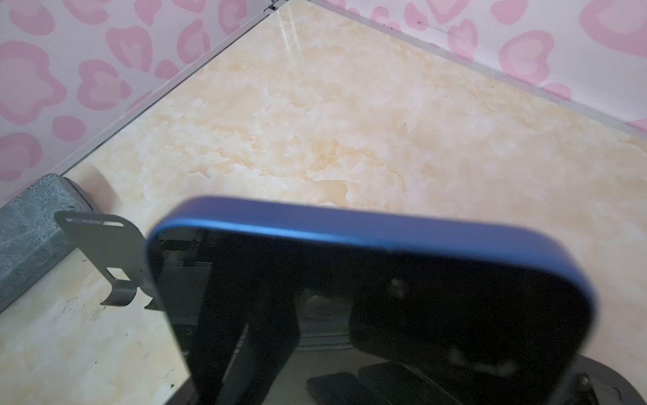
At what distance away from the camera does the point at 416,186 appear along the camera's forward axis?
0.914 feet

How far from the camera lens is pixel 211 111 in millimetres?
365

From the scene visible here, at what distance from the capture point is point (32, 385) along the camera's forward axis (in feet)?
0.829

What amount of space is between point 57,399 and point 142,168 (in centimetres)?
20.2

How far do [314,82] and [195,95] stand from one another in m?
0.154

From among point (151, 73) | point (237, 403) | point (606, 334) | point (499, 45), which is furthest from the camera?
point (151, 73)

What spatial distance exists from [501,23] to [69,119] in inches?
21.70

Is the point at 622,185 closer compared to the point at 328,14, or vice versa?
the point at 622,185

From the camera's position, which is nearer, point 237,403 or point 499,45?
point 237,403

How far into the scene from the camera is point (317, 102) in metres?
0.347

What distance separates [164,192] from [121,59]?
8.86 inches

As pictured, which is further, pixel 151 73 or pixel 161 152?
pixel 151 73

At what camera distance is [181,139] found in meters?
0.352

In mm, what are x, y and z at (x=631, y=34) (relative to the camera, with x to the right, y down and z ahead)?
(282, -144, 246)

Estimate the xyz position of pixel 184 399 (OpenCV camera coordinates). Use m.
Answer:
(-0.030, 0.040, 0.067)

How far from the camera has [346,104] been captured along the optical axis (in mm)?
340

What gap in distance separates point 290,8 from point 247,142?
243mm

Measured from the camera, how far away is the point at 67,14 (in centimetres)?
35.4

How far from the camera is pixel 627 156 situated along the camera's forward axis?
10.20 inches

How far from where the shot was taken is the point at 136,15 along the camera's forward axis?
0.401 meters

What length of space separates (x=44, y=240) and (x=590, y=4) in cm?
53.4

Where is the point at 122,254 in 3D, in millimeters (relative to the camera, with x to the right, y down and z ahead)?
(-139, 33, 215)

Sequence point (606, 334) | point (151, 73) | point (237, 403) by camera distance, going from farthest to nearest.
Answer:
1. point (151, 73)
2. point (606, 334)
3. point (237, 403)
